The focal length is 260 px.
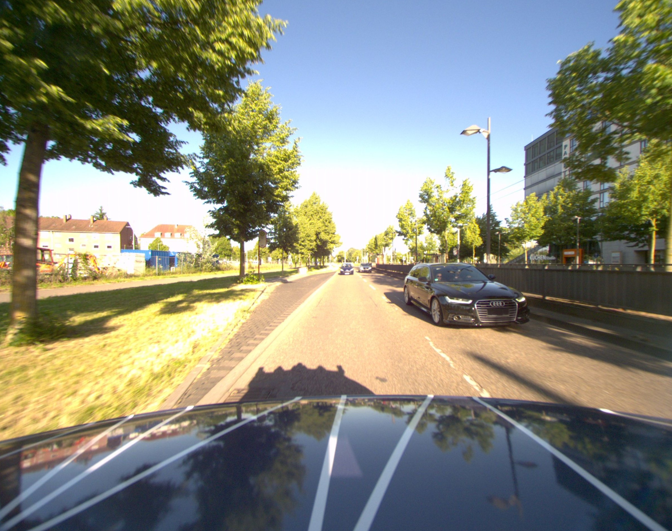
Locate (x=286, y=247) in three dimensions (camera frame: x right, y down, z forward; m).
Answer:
(-4.91, -1.80, 25.63)

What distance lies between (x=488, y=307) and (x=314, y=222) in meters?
36.1

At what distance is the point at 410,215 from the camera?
24760 mm

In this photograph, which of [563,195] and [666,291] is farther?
[563,195]

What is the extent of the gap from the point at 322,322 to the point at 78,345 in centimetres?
516

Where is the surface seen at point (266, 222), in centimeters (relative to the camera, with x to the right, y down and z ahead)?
(-407, -250, 1527)

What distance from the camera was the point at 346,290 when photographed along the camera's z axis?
575 inches

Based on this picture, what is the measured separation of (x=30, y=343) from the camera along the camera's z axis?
4886mm

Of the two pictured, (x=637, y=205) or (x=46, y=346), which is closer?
(x=46, y=346)

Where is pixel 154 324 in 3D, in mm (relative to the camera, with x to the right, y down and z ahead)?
(-4611, 1508, 6666)

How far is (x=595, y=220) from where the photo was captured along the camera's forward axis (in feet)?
99.5

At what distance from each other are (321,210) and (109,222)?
220ft

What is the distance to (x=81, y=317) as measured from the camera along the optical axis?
7511 mm

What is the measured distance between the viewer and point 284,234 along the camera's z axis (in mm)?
25361

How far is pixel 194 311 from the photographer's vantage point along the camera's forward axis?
812cm

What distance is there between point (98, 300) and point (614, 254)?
5922 cm

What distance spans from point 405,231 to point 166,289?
18.9 metres

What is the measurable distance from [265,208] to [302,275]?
13.4 metres

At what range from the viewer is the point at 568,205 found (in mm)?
30112

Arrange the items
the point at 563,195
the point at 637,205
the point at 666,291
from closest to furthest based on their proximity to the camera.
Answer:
the point at 666,291, the point at 637,205, the point at 563,195

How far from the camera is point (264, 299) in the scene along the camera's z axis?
10857mm

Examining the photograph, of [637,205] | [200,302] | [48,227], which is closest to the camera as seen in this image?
[200,302]
